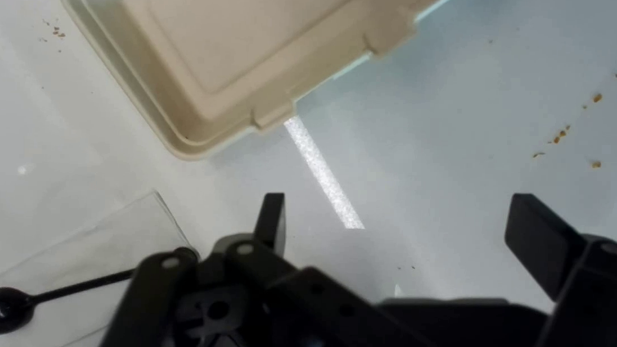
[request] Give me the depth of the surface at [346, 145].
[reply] 29.1 centimetres
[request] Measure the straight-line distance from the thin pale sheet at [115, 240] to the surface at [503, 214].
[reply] 29.4 centimetres
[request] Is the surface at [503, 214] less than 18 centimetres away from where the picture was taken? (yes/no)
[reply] No
